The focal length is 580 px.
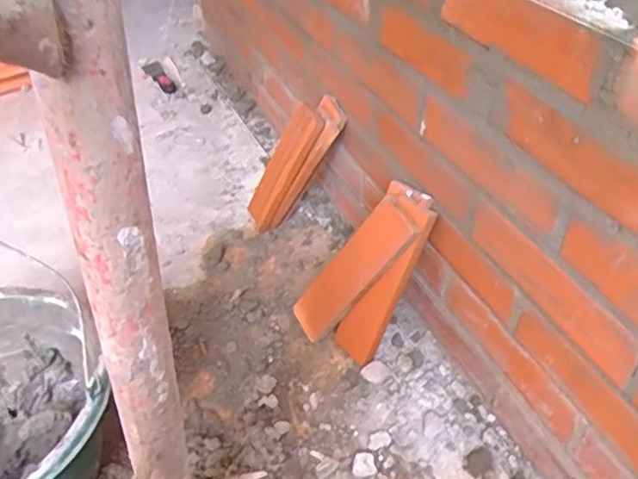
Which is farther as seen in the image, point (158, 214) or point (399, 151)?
point (158, 214)

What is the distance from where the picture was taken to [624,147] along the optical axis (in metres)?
0.44

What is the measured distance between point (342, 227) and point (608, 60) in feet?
2.00

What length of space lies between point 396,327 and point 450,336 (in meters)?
0.08

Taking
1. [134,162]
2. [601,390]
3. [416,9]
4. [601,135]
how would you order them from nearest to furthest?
[134,162] → [601,135] → [601,390] → [416,9]

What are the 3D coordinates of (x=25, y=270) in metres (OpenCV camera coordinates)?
(-0.477, 0.051, 0.939)

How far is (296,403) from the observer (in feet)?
2.42

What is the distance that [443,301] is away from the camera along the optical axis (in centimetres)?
77.5

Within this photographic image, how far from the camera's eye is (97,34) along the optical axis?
23.7 centimetres

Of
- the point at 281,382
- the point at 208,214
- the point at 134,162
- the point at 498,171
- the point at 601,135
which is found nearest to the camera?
the point at 134,162

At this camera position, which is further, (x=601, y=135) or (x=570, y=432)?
(x=570, y=432)

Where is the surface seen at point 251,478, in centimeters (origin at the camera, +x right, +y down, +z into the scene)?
(-7.6, 27.0, 65.3)

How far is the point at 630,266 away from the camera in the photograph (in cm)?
46.4

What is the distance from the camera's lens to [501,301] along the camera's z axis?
2.123 ft

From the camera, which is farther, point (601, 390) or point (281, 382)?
point (281, 382)

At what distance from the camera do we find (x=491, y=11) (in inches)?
21.63

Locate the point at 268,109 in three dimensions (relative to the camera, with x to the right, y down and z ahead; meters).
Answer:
(-0.111, -0.284, 1.269)

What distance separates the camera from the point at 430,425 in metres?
0.71

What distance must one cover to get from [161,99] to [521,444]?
1.04 meters

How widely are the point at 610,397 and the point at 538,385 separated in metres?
0.11

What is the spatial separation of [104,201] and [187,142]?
98.6 centimetres

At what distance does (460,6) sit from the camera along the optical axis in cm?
58.8

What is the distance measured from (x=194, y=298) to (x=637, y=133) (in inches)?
24.98
